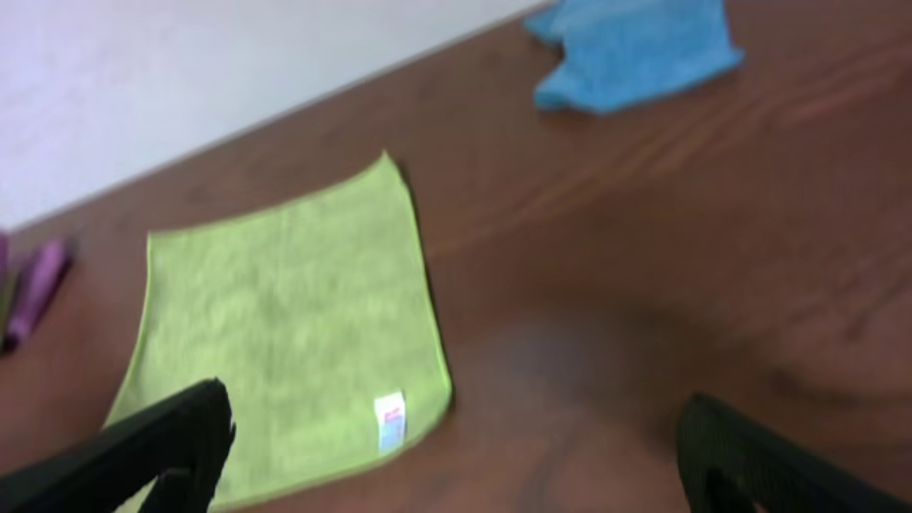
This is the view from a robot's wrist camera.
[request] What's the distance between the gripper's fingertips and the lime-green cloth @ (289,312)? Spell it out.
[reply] Thirty-six centimetres.
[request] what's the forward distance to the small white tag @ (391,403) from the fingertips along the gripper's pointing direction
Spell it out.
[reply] Nineteen centimetres.
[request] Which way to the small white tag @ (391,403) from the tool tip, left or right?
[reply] Left.
